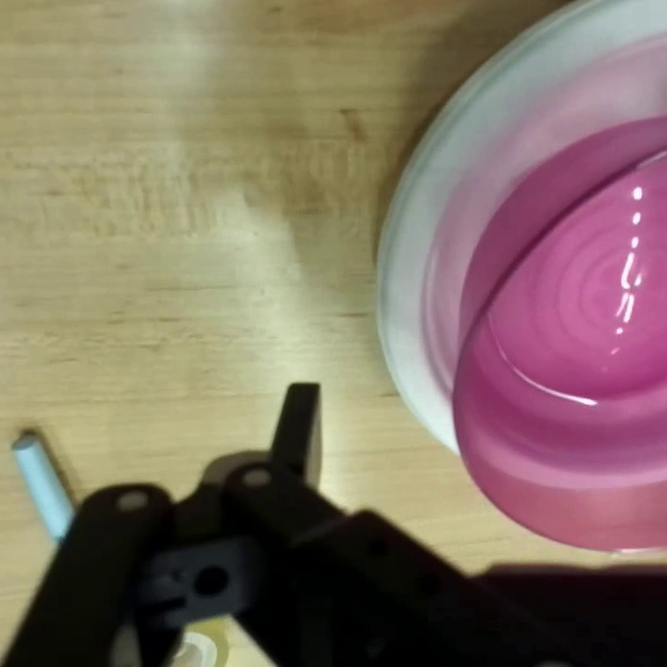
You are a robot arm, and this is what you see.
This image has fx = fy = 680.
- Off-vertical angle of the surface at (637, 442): 39°
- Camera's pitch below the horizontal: 57°
